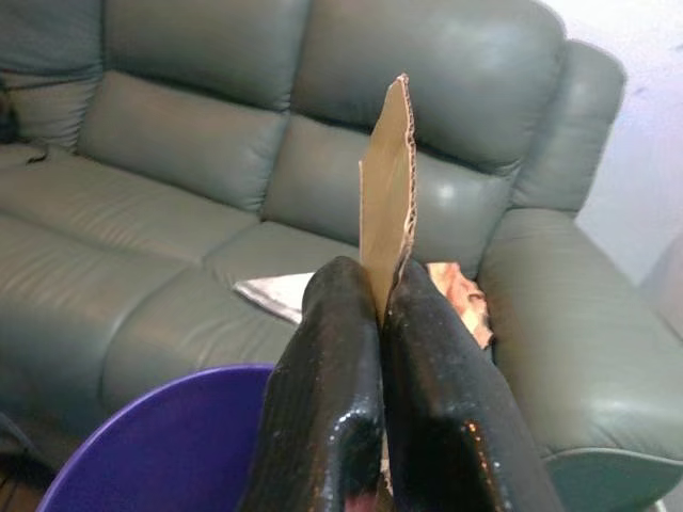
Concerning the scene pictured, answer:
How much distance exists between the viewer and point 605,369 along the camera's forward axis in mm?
551

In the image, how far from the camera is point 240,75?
973 mm

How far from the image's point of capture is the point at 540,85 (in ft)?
2.872

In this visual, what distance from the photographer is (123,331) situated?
2.057ft

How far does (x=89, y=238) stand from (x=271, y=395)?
891mm

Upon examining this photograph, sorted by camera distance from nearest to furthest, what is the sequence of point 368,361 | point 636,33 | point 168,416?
point 368,361
point 168,416
point 636,33

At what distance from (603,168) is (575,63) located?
13.82 inches

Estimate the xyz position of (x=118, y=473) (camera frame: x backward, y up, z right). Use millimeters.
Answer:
(-348, -178, -179)

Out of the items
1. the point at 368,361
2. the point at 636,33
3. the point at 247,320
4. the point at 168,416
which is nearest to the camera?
the point at 368,361

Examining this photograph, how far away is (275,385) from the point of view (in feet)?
0.199

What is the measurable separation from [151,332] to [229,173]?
473 millimetres

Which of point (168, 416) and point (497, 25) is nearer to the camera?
point (168, 416)

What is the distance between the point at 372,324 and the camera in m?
0.068

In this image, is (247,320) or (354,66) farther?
(354,66)

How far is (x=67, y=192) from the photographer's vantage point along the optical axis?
90.1 centimetres

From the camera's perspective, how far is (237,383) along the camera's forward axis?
0.396m

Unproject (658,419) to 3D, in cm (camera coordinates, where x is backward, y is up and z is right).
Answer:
(-49.8, -19.3, 37.0)

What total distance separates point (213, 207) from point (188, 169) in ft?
0.385

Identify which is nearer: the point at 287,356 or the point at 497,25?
the point at 287,356

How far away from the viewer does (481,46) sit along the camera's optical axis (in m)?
0.851

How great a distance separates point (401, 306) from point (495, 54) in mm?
928

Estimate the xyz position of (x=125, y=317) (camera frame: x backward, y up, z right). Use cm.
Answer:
(-64.2, -9.6, -32.0)
